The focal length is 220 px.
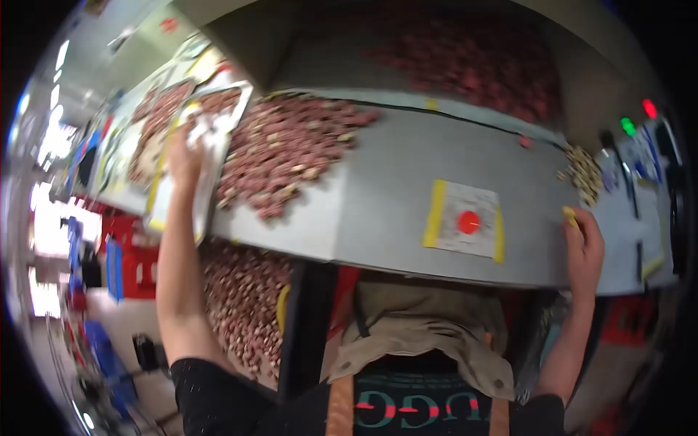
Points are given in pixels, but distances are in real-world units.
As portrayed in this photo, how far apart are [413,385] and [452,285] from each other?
7.70 inches

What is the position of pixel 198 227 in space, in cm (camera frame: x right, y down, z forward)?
(-26.1, 1.4, 32.6)

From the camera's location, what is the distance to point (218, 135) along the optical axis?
0.368 metres

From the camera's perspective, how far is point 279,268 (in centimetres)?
47.6

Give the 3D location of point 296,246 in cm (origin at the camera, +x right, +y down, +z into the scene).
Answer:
(-7.5, 4.1, 31.0)

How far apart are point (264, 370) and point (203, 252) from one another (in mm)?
369

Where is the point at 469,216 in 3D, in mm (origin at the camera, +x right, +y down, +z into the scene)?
(156, -2, 261)

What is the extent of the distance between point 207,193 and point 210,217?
0.044 meters

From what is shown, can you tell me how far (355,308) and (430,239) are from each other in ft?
0.771

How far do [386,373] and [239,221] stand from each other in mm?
306

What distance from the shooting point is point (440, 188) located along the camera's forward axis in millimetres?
276

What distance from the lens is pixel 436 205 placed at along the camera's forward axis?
0.898 feet

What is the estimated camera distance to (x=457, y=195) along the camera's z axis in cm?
26.8

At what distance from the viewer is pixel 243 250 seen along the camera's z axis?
1.719ft

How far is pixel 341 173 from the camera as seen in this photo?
0.310 metres

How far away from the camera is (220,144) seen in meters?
0.362

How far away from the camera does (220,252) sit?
53.6 centimetres

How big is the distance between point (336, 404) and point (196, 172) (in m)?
0.380
